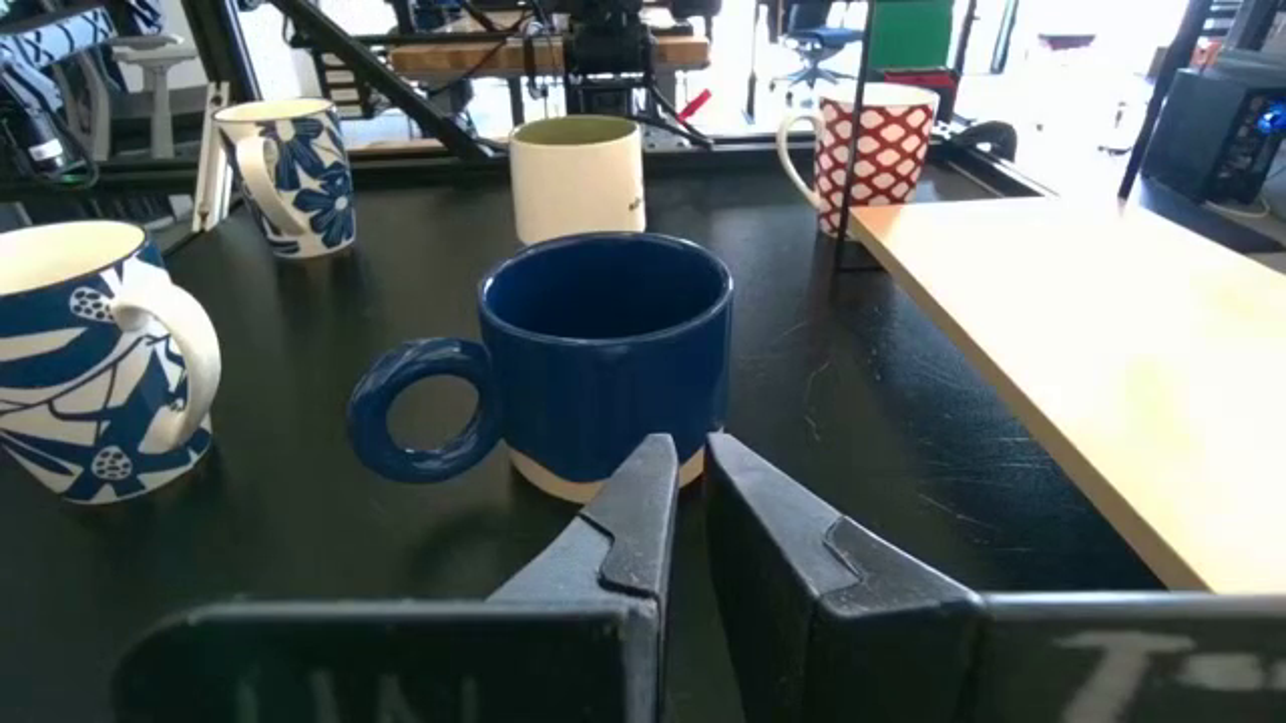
From this view, does the handle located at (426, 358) appear narrower than 100 millimetres? Answer yes or no.
=> Yes.
Which direction, right or left, gets the handle over to the blue-and-white leaf-print mug located at (109, 342)?
=> Left.
Is the dark blue mug located at (595, 372) on the right-hand or left-hand side of the blue-and-white leaf-print mug located at (109, 342) in this picture?
=> Right.
